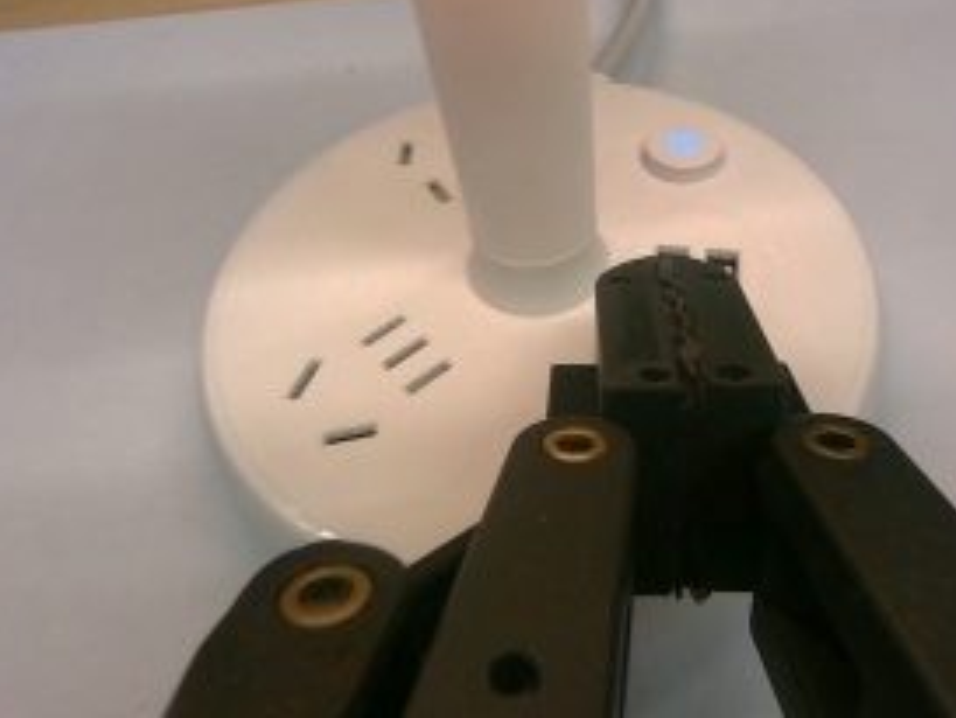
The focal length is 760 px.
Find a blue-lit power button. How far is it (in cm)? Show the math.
Location: (684, 155)
Opposite edges: (642, 154), (723, 154)
Apparent size = 723 − 642 = 81 px
Actual size ≈ 1.5 cm
Depth = focal length × actual size ÷ apparent size = 760 × 1.5 ÷ 81 = 14.1 cm
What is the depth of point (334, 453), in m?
0.108
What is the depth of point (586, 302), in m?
0.125
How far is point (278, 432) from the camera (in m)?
0.110
